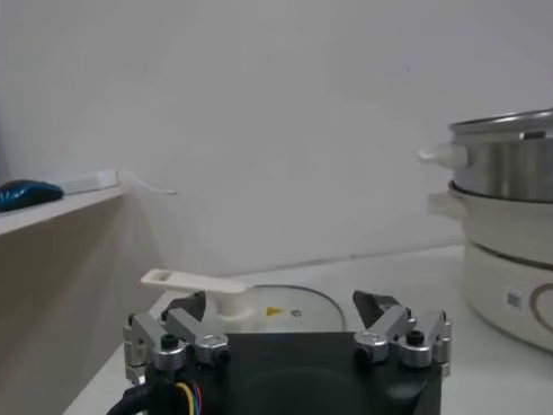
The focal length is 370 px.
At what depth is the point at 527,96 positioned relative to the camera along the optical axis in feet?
2.209

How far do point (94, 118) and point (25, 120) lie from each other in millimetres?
137

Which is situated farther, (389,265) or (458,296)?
(389,265)

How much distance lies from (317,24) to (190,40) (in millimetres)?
225

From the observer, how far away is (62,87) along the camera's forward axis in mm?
676

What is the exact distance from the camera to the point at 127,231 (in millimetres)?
722

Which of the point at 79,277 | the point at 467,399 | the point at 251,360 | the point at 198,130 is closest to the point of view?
the point at 251,360

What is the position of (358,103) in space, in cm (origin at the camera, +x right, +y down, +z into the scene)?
(14.6, -18.6, 67.6)

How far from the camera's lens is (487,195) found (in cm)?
38.1

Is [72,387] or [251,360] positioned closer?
[251,360]

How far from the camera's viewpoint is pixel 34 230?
0.721 meters

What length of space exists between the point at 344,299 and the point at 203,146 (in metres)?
0.372

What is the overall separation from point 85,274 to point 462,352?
0.683m

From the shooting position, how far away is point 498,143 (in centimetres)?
36.2

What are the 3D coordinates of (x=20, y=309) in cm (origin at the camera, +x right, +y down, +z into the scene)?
(-54.6, 21.7, 75.7)

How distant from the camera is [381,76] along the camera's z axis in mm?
669

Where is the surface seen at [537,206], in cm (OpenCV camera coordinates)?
(22.7, 0.0, 33.3)

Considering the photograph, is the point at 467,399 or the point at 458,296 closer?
the point at 467,399

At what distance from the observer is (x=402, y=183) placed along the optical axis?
27.48 inches

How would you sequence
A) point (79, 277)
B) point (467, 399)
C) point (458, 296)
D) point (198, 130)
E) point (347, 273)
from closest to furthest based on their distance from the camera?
point (467, 399) < point (458, 296) < point (347, 273) < point (198, 130) < point (79, 277)

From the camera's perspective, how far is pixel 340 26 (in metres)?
0.656

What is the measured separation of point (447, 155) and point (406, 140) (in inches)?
11.03

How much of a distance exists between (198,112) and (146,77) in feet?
0.373
